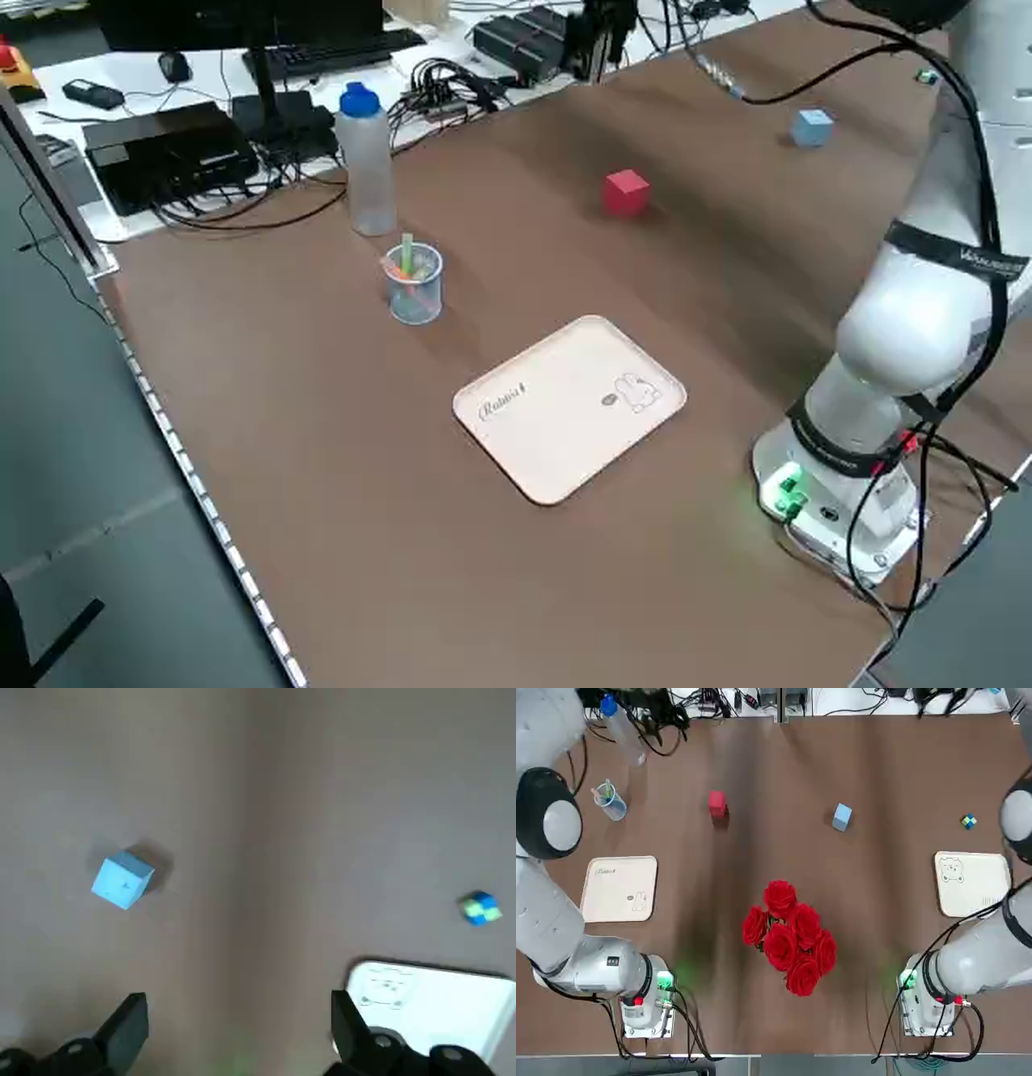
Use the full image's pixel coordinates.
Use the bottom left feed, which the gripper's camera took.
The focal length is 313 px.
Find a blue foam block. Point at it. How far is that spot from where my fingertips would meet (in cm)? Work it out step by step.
Where the fingertips would meet: at (242, 993), depth: about 15.6 cm
Blue foam block: at (121, 880), depth: about 45.6 cm
Ahead = object depth - fingertip depth = 45.6 - 15.6 = 30.0 cm
Right of the fingertips: about -19.3 cm
Down from the fingertips: about -5.8 cm
Straight-line distance = sqrt(ahead^2 + right^2 + down^2) = sqrt(30.0^2 + (-19.3)^2 + (-5.8)^2) = 36.1 cm
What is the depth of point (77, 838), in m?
0.49
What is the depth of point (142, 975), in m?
0.57
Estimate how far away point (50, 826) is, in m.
0.48
